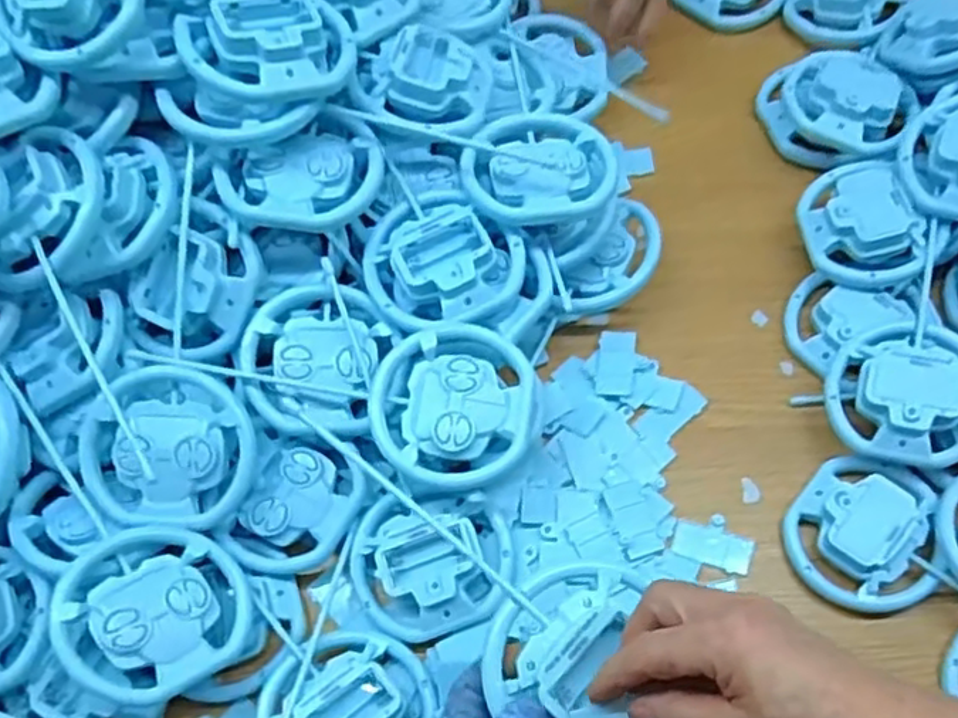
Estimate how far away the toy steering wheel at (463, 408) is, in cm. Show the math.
Opposite edges: (453, 322), (453, 493)
Real size ≈ 10.5 cm
Size in the image = 493 - 322 = 171 px
Focal length ≈ 830 px
Distance from the camera = focal length · real size / size in the image = 830 · 10.5 / 171 = 51.0 cm
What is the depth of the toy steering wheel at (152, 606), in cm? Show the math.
Opposite edges: (48, 616), (254, 616)
Real size ≈ 11.9 cm
Size in the image = 254 - 48 = 206 px
Distance from the camera = focal length · real size / size in the image = 830 · 11.9 / 206 = 47.9 cm
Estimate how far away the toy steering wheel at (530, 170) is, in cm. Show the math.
Opposite edges: (460, 170), (621, 170)
Real size ≈ 10.8 cm
Size in the image = 621 - 460 = 161 px
Distance from the camera = focal length · real size / size in the image = 830 · 10.8 / 161 = 55.7 cm
